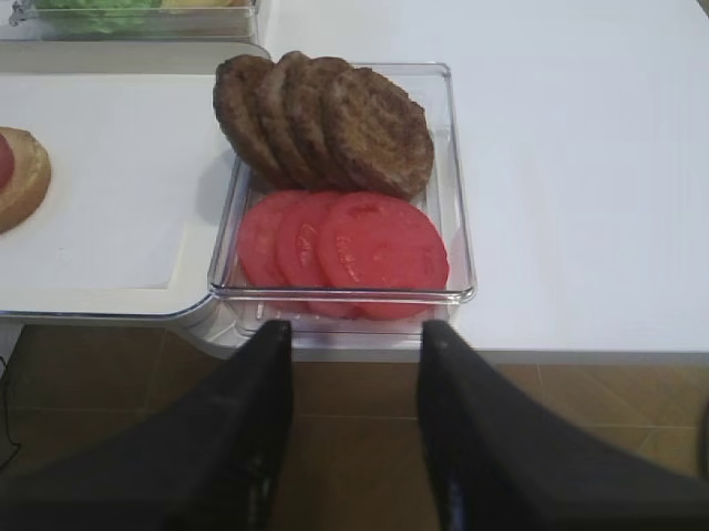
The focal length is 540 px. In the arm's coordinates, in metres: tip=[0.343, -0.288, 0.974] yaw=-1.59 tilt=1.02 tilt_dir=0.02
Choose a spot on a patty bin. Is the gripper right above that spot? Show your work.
Patty bin: at (456, 211)
Spot straight below the gripper: (370, 510)
Gap right in the image ≈ 0.060 m
Gap up in the image ≈ 0.182 m
Image right, in the arm's axes = (cos(yaw), sin(yaw)) = (cos(-1.59), sin(-1.59)) = (-0.019, -1.000)
Image up, in the arm's axes = (-sin(yaw), cos(yaw)) = (1.000, -0.019)
Move = gap right × image right + gap up × image up = 0.060 × (-0.019, -1.000) + 0.182 × (1.000, -0.019) = (0.181, -0.063) m
Target = tip + move = (0.343, -0.288) + (0.181, -0.063) = (0.524, -0.351) m
Distance to move = √(0.181² + (-0.063)²) = 0.192 m
Lined up (within 0.02 m)? 0.192 ≥ 0.02, so no
